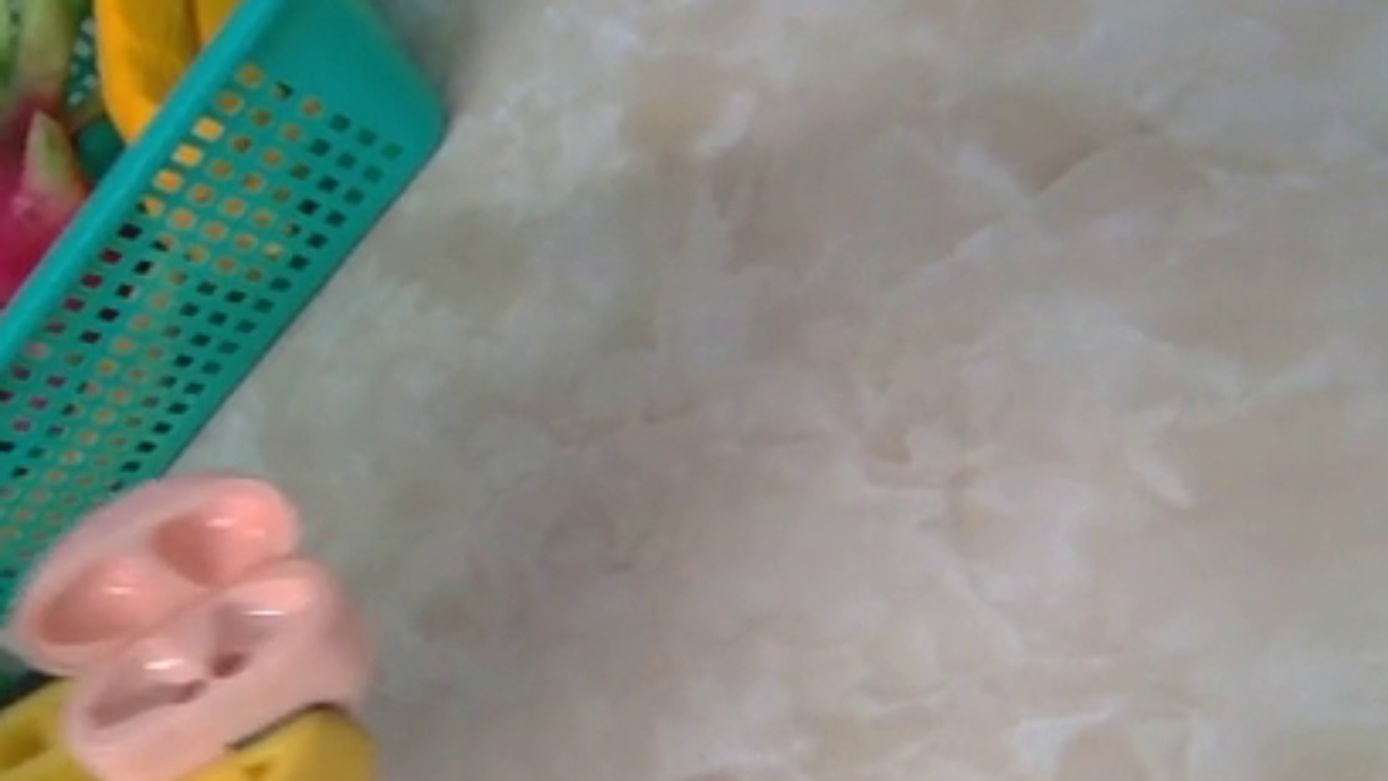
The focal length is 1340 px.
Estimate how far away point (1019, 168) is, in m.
0.34
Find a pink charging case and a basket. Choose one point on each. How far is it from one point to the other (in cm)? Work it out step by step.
Pink charging case: at (181, 609), depth: about 22.2 cm
Basket: at (300, 123), depth: about 42.4 cm
Gap in the image plane: about 14.5 cm
Depth gap = 42.4 - 22.2 = 20.2 cm
Straight-line distance = sqrt(gap in the image plane^2 + depth gap^2) = sqrt(14.5^2 + 20.2^2) = 24.9 cm
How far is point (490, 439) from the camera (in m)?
0.42
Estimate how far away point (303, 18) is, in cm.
39.5
